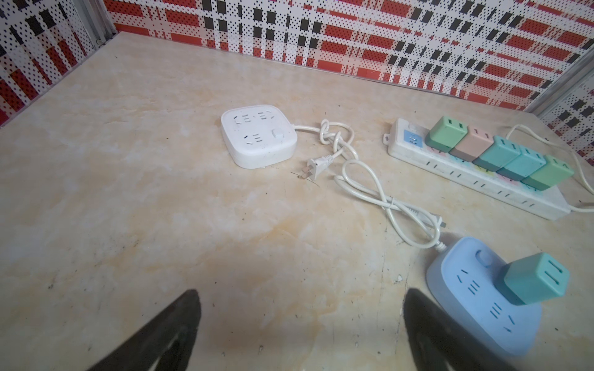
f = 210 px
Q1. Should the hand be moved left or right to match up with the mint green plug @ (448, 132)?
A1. right

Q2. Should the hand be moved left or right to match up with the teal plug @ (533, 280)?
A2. right

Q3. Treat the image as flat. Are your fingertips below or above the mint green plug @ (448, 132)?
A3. below

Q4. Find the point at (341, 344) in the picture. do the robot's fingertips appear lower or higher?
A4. higher

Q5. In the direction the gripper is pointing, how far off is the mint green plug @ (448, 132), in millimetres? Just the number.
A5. 271

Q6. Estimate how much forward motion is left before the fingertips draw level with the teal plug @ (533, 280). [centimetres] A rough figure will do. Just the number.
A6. 8

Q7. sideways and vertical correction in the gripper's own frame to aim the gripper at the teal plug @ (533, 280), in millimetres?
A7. 224 right; 80 down

